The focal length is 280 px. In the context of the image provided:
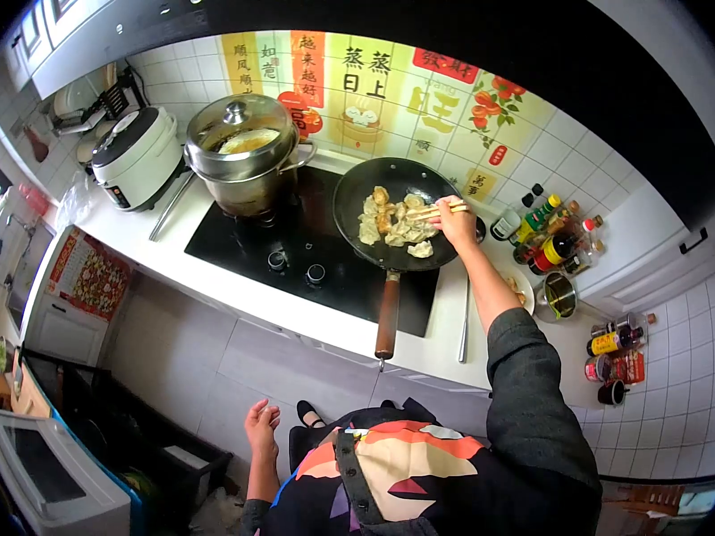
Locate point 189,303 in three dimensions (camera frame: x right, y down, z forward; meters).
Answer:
(-0.854, 0.174, 1.201)

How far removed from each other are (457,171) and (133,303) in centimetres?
172.0

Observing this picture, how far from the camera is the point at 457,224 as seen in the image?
0.443 metres

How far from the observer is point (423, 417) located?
0.493 m

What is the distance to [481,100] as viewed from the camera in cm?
49.4

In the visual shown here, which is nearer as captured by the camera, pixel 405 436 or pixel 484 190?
pixel 405 436

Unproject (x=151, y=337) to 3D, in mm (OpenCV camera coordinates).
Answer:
(-1145, 378, 1178)

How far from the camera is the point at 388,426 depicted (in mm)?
330

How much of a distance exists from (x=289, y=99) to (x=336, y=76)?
0.177m

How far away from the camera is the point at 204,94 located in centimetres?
68.1

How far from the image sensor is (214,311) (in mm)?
1227

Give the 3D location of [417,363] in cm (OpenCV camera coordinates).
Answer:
(14.3, 22.6, 61.5)

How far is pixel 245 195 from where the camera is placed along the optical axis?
1.776 feet

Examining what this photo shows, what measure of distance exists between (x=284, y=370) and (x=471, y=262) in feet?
3.489

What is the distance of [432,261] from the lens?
0.642 meters

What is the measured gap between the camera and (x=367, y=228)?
0.654m

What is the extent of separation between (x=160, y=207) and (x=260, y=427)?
0.756 meters

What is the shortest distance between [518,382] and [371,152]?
71.9cm

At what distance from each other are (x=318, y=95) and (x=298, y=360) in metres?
1.083
